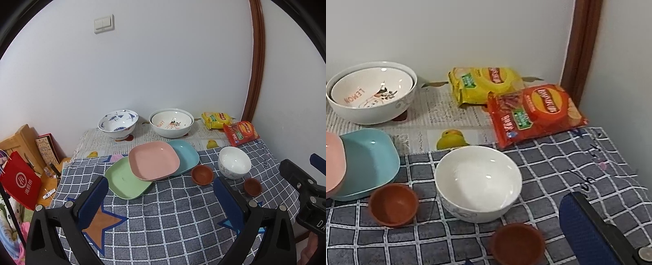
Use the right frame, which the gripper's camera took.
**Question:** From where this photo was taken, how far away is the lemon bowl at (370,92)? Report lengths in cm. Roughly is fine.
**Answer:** 60 centimeters

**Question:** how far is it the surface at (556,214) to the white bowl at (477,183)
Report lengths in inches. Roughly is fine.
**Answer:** 5 inches

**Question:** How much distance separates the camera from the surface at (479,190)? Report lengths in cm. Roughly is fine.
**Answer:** 43 centimeters

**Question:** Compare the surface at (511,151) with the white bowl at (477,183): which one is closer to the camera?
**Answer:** the white bowl at (477,183)

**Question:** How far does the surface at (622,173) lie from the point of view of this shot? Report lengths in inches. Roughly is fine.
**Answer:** 20 inches

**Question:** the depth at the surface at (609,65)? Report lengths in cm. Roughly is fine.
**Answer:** 66 centimeters

